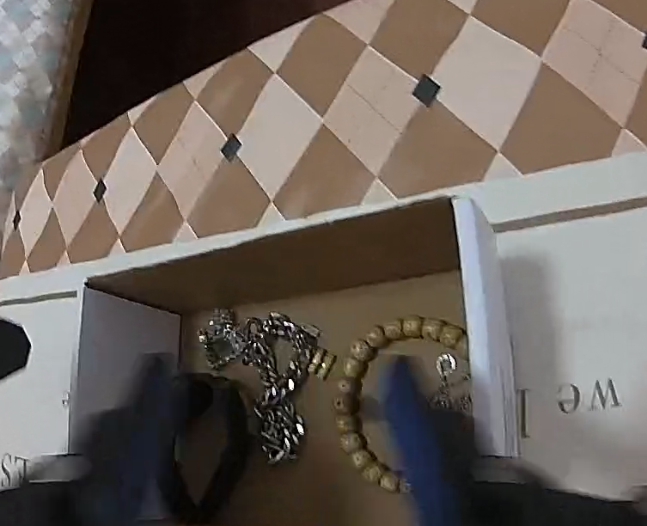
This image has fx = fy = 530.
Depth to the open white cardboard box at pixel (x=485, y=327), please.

roughly 145 millimeters

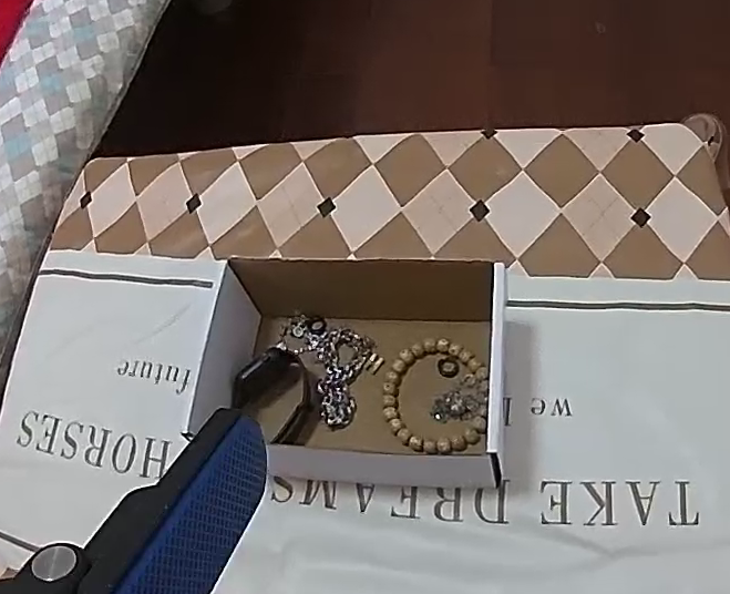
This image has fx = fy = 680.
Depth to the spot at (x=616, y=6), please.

roughly 1253 millimeters

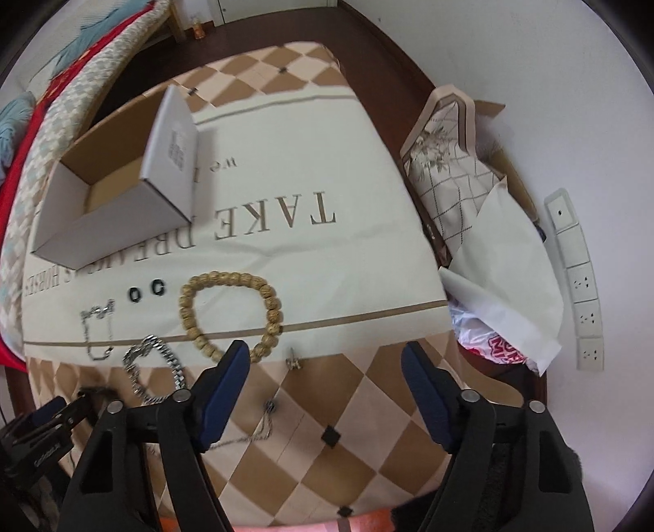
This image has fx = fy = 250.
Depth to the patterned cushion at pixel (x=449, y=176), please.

roughly 466 millimeters

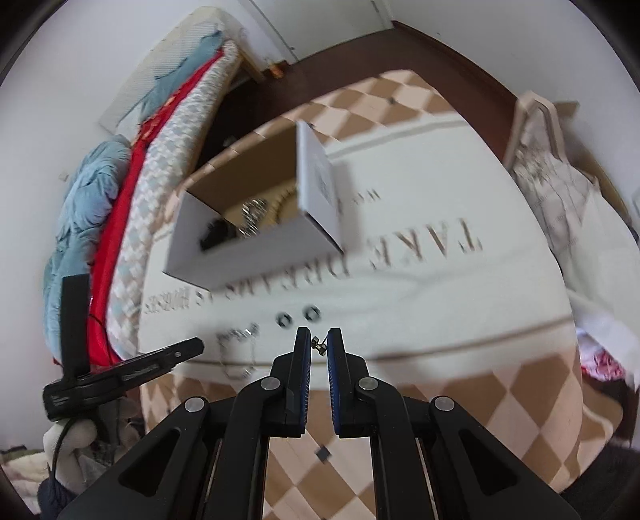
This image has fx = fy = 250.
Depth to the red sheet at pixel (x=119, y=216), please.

roughly 503 millimeters

